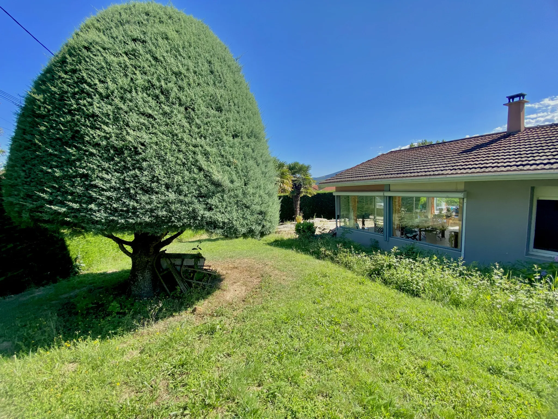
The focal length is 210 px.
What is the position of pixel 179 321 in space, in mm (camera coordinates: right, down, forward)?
(-1922, 2158, 3973)

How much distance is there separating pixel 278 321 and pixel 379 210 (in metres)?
7.77

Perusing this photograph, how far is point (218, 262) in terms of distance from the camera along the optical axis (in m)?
8.16

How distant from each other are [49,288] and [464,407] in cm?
936

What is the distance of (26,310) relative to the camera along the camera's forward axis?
4488mm

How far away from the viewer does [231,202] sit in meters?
4.16

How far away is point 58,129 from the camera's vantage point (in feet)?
10.9

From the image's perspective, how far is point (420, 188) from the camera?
25.9 ft

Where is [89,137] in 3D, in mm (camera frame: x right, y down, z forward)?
(-2978, -1135, 3238)

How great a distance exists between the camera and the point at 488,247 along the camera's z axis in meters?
6.16

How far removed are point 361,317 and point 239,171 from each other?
3.70 m

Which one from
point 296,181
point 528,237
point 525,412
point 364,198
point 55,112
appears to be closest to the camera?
point 525,412

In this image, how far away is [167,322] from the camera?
396 centimetres

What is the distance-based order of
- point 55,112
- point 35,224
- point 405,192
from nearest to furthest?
1. point 55,112
2. point 35,224
3. point 405,192

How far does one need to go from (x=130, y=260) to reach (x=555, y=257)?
14.4m

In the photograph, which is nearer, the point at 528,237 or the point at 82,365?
the point at 82,365

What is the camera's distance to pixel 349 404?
2.21 m

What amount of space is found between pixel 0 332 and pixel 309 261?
23.7ft

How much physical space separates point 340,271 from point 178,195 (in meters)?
5.06

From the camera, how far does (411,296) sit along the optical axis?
4.61 metres

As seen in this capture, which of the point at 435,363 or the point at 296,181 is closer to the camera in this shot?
the point at 435,363

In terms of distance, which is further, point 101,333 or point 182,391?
point 101,333

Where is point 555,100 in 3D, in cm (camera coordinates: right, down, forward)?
(940, -371, 702)
